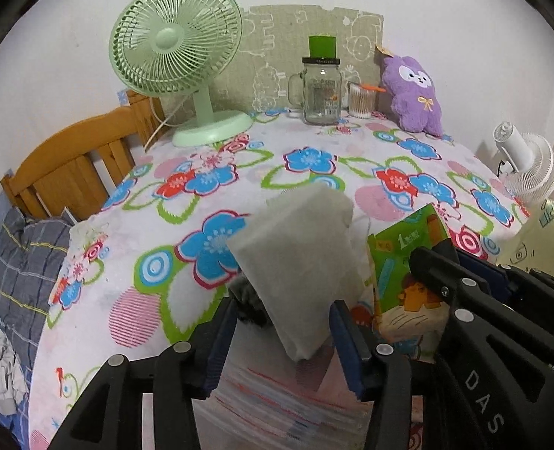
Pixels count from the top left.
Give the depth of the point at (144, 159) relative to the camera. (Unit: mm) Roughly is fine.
390mm.
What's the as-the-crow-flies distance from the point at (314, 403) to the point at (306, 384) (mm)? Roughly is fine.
14mm.
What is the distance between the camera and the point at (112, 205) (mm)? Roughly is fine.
283mm.
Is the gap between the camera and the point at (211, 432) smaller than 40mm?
No.
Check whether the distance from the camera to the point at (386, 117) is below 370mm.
No.
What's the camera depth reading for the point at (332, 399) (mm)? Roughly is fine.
108mm.
